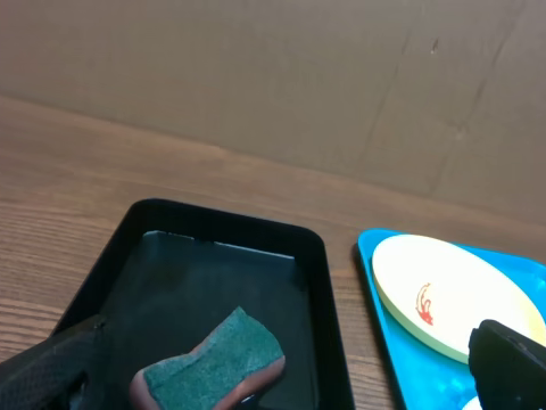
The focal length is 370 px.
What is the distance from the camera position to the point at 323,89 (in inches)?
22.05

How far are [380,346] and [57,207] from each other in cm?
33.8

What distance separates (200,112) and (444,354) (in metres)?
0.467

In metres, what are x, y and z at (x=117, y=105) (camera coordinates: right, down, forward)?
(-0.240, -0.154, 0.586)

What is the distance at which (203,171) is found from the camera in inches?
20.34

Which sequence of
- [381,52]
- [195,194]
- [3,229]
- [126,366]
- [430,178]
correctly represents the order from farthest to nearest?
[430,178] > [381,52] > [195,194] > [3,229] > [126,366]

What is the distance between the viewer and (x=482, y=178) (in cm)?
61.7

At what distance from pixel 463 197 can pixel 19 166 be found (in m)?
0.655

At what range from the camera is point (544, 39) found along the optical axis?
0.511m

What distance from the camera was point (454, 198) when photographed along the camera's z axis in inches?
25.10

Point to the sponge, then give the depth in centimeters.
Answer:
(207, 367), 23.8 centimeters

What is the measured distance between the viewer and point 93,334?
0.088m

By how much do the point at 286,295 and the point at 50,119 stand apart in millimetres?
438

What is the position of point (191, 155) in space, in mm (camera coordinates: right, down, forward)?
(-118, -72, 550)

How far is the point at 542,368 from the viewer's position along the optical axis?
6.7 centimetres

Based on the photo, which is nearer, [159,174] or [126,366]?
[126,366]

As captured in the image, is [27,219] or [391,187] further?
[391,187]

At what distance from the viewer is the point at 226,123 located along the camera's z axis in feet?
1.942
